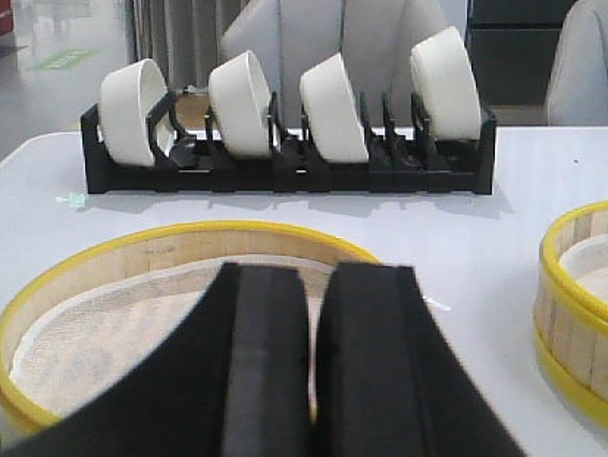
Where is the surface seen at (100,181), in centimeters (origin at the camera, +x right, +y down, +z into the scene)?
(-20.2, -4.7, 71.8)

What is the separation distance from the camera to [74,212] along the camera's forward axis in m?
0.682

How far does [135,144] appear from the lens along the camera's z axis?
0.705 m

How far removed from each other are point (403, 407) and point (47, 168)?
768 mm

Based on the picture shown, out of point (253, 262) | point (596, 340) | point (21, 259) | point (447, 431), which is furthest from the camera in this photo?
point (21, 259)

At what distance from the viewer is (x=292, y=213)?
0.675 m

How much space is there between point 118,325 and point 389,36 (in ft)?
3.870

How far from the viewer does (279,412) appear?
8.4 centimetres

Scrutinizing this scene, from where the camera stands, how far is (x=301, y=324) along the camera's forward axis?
0.102m

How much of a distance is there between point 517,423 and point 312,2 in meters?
1.276

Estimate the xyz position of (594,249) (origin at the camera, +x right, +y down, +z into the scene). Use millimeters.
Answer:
(204, 14, 510)

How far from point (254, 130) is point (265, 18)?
87.2 cm

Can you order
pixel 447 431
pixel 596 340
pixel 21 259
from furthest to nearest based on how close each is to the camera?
pixel 21 259, pixel 596 340, pixel 447 431

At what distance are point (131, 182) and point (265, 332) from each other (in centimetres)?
64.8

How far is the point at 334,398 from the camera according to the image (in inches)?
3.36

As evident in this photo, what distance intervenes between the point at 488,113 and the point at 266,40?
2.975 feet

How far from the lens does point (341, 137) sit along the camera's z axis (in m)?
0.696

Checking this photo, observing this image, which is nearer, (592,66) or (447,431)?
(447,431)

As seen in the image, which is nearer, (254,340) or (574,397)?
(254,340)

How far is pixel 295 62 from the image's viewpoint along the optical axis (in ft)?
5.093

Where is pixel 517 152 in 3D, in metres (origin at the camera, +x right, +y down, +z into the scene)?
(0.248, -0.088, 0.828)

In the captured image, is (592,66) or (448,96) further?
(592,66)

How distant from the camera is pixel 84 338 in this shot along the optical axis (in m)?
0.438
